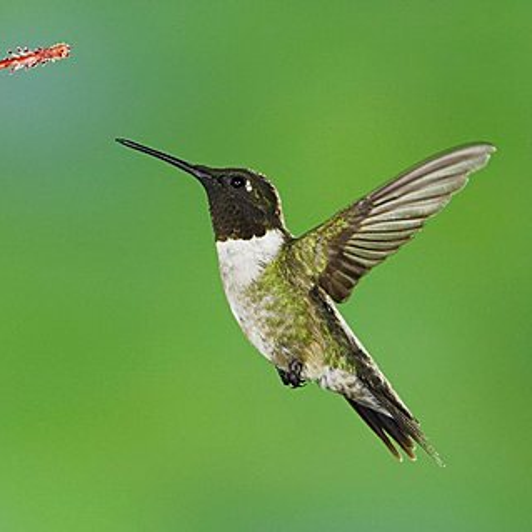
**How far from the camera would you say the hummingbird at (324, 276) is?**
Approximately 44.5 cm.

**How far from the camera would you say the spot at pixel (247, 260) is?**
Approximately 43.6 cm.

**How far from the camera would you say the spot at pixel (301, 262) is?**
Approximately 44.5 cm.

